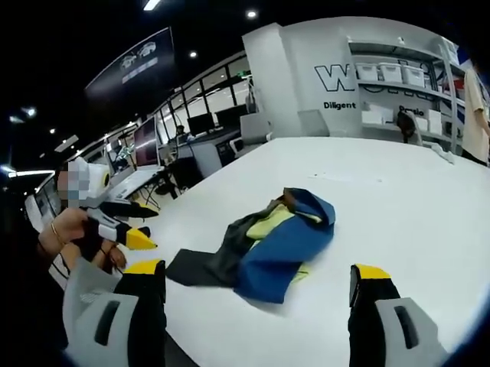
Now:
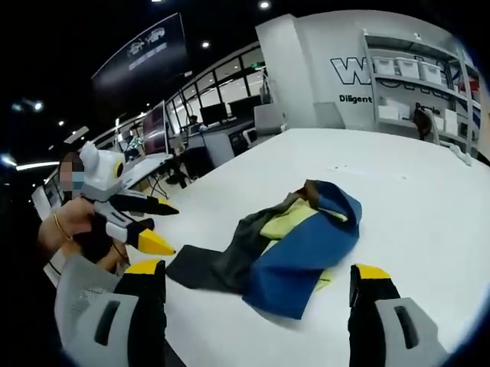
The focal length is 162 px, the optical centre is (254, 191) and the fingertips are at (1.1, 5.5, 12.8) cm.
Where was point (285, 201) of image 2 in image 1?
[268, 207]
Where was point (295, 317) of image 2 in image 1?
[278, 302]
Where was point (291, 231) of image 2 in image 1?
[271, 231]
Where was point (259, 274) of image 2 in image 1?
[246, 269]
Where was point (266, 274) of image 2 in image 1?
[253, 268]
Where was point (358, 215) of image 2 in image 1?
[331, 217]
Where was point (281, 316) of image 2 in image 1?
[265, 302]
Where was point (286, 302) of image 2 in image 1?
[270, 290]
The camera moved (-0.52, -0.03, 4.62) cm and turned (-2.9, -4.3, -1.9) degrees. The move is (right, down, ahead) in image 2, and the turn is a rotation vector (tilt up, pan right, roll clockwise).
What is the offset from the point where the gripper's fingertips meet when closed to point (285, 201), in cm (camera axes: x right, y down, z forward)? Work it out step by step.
Same point in image 1: (268, 207)
Lens distortion: small
Corrected for the turn = (268, 207) rotated by (2.9, 4.3, 1.9) degrees = (280, 200)
Disparity in x = 280 − 285 = -5 px, too small to triangulate
Depth by eye ≈ 36.0 cm
Right of the camera = (x − centre x) × depth / focal length = (285 − 254) × 36.0 / 162 = 6.9 cm
Down from the camera = (y − centre y) × depth / focal length = (201 − 191) × 36.0 / 162 = 2.2 cm
From the fingertips = (right, down, depth) − fingertips = (6.9, 2.2, 36.0) − (1.1, 5.5, 12.8) = (5.8, -3.3, 23.2) cm
Between the fingers? no
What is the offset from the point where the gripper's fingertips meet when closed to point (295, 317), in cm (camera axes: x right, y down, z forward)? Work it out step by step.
Same point in image 1: (278, 302)
Lens distortion: too large to triangulate
Depth by eye ≈ 13.6 cm
Right of the camera ≈ 4.7 cm
Down from the camera ≈ 14.2 cm
From the fingertips = (right, down, depth) − fingertips = (4.7, 14.2, 13.6) − (1.1, 5.5, 12.8) = (3.6, 8.7, 0.8) cm
Between the fingers? no
